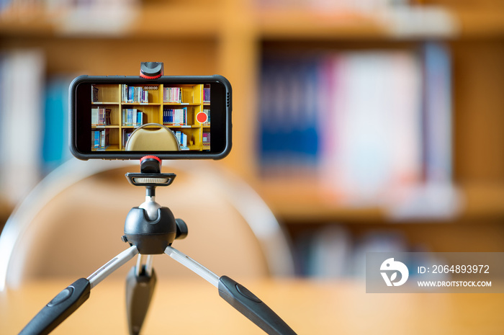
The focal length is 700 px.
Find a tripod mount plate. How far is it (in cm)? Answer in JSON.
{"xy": [150, 179], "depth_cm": 65.3}
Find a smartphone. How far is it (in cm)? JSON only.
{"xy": [150, 117], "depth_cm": 65.8}
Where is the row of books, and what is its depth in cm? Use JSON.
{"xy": [358, 119], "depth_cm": 162.0}
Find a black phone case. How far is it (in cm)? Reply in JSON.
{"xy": [142, 154], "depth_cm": 66.3}
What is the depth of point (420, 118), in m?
1.619
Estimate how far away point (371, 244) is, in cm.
169.8
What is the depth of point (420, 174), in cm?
163.4
